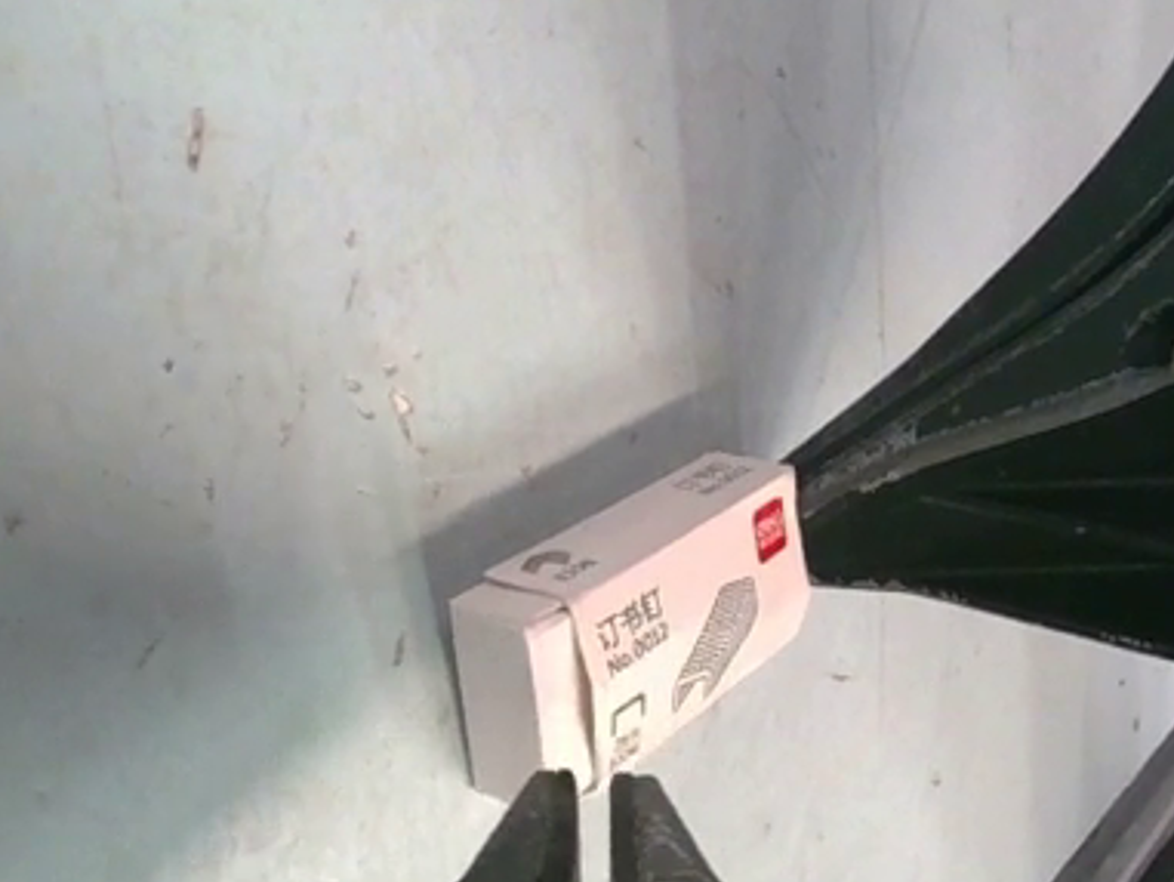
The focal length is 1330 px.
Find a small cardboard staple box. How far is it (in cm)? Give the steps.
Pixel: (620, 624)
Edge pixels: (579, 525), (683, 722)
Span in the image = √((683 − 579)² + (722 − 525)²) = 223 px
Physical span ≈ 3.1 cm
Distance = focal length × physical span ÷ span in the image = 1330 × 3.1 ÷ 223 = 18.5 cm
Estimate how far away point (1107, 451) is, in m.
0.184
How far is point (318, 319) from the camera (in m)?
0.147
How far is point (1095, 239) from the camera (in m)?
0.171
